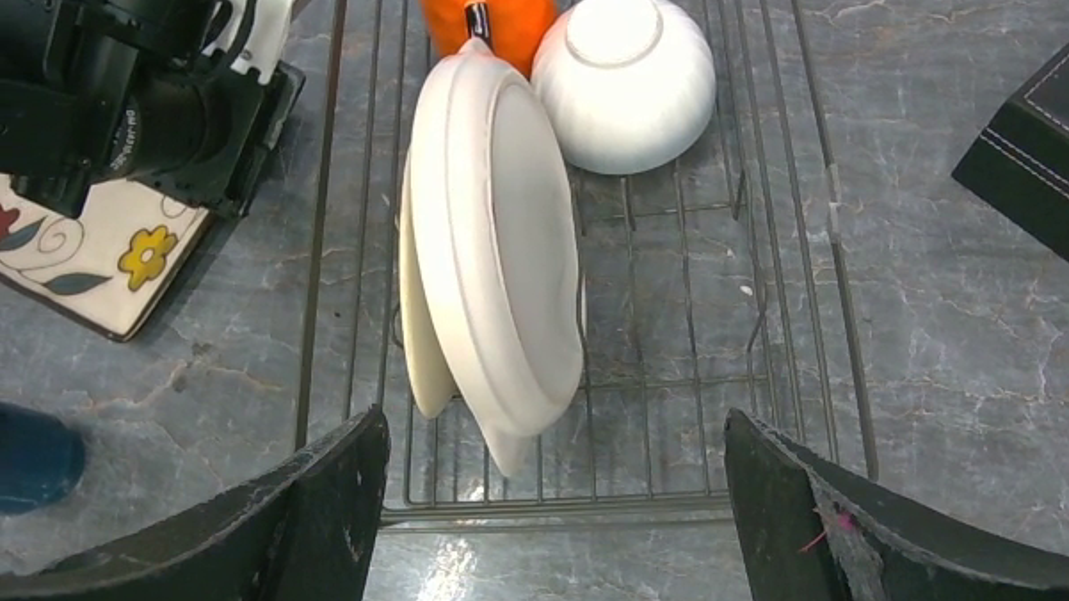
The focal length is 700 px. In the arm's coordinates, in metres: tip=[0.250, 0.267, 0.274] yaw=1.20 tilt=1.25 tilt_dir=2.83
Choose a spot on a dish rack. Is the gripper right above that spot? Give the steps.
Dish rack: at (586, 511)
Spot straight below the gripper: (630, 538)
Gap right in the picture ≈ -0.024 m
Gap up in the picture ≈ 0.015 m
Picture right, in the arm's axes = (cos(yaw), sin(yaw)) = (cos(1.20), sin(1.20)) = (0.362, 0.932)
Picture up, in the arm's axes = (-sin(yaw), cos(yaw)) = (-0.932, 0.362)
Move = gap right · picture right + gap up · picture up = -0.024 · (0.362, 0.932) + 0.015 · (-0.932, 0.362) = (-0.023, -0.017) m
New position = tip + move = (0.250, 0.267) + (-0.023, -0.017) = (0.227, 0.250) m
Distance to move = √((-0.023)² + (-0.017)²) = 0.029 m
Lined up (within 0.02 m)? 0.029 ≥ 0.02, so no
